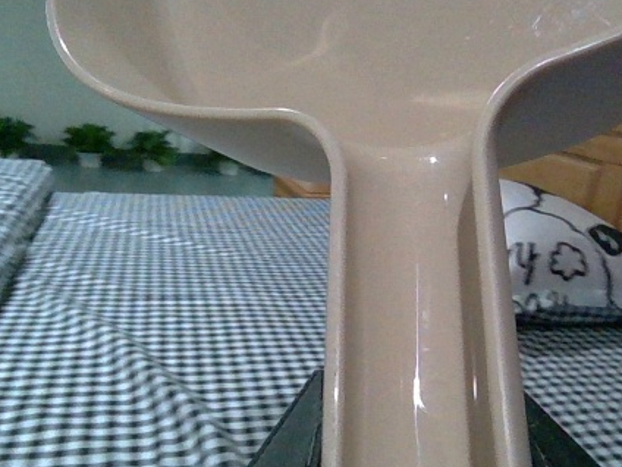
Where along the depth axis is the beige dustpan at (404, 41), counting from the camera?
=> 0.183 meters.
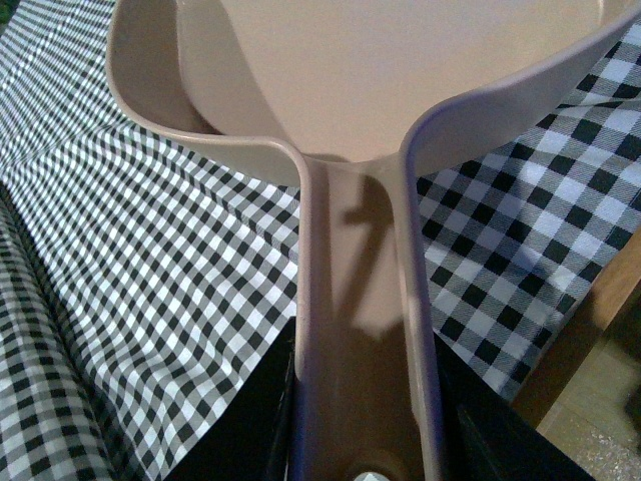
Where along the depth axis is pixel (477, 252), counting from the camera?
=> 0.218 meters.
